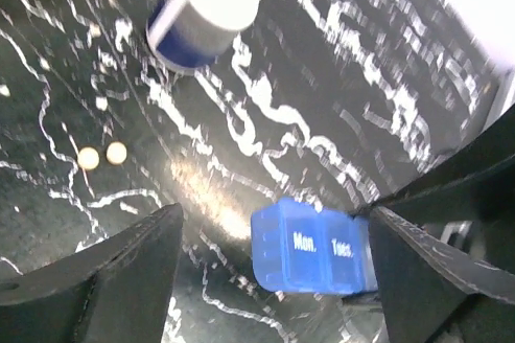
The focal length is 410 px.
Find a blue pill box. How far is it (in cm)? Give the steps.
Position in the image: (306, 249)
Edges: (313, 208), (313, 292)
Span in the image = 292 - 208 = 84 px
True span ≈ 3.8 cm
Distance = focal length × true span / span in the image = 410 × 3.8 / 84 = 18.5 cm
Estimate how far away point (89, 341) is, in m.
0.078
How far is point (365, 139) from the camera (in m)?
0.374
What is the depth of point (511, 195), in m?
0.184
